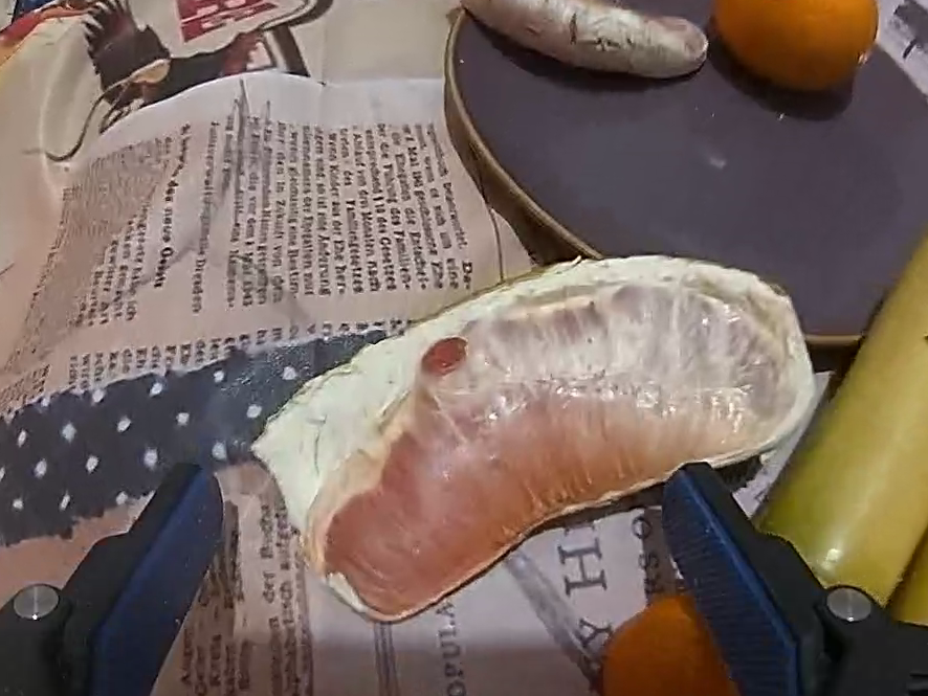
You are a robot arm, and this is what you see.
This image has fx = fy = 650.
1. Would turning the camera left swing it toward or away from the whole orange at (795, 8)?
away from
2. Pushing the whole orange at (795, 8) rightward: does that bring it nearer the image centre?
no
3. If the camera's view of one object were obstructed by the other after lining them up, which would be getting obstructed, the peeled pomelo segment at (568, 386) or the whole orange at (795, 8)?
the whole orange
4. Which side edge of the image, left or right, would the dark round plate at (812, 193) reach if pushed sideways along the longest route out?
left
